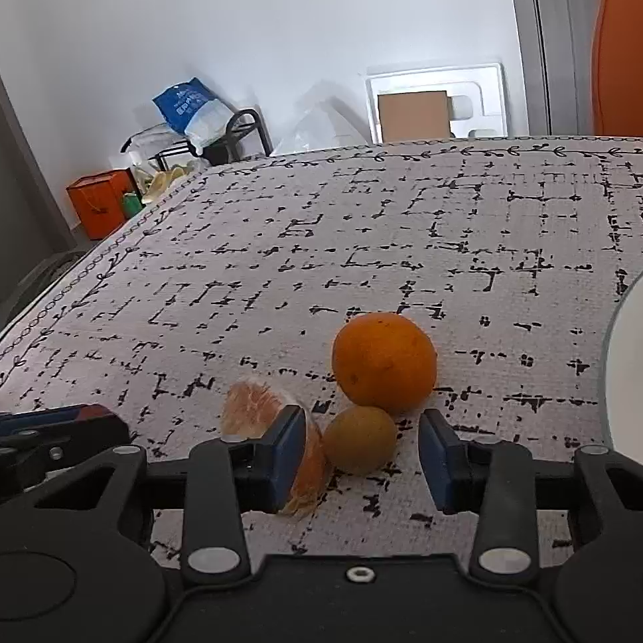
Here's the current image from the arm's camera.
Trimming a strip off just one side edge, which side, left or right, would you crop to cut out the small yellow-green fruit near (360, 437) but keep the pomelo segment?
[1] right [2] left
[1]
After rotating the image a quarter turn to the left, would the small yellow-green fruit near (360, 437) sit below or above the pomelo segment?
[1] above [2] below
[1]
